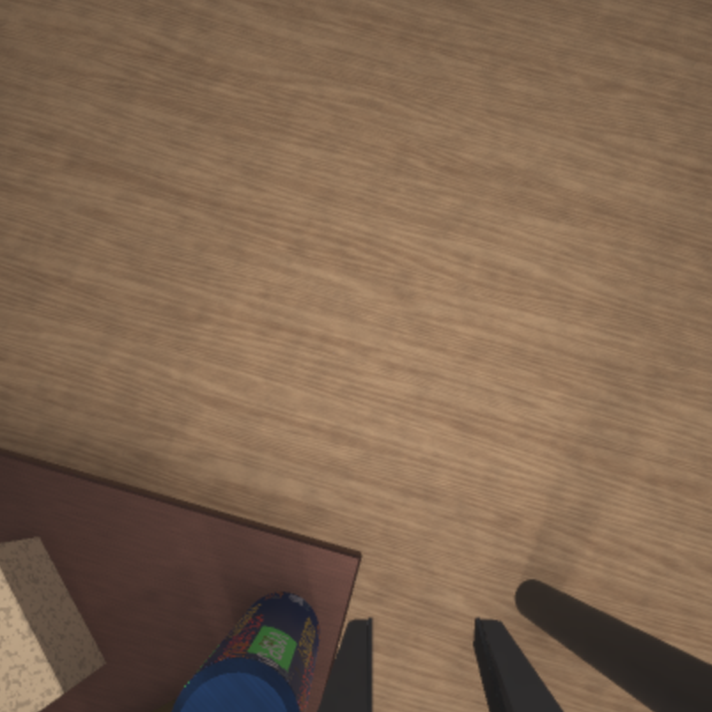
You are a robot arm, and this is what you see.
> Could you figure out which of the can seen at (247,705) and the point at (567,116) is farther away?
The point at (567,116)
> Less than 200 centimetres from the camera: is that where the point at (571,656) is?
Yes
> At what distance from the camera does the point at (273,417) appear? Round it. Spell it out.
One hundred eighteen centimetres
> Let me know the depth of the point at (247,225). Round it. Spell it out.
One hundred thirty-two centimetres
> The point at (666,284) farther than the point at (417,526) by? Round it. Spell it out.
Eighteen centimetres
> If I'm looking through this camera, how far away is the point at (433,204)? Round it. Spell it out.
One hundred thirty-five centimetres
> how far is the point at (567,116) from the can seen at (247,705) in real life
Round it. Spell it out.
One hundred sixty-six centimetres
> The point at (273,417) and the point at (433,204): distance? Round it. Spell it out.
Seventy-four centimetres
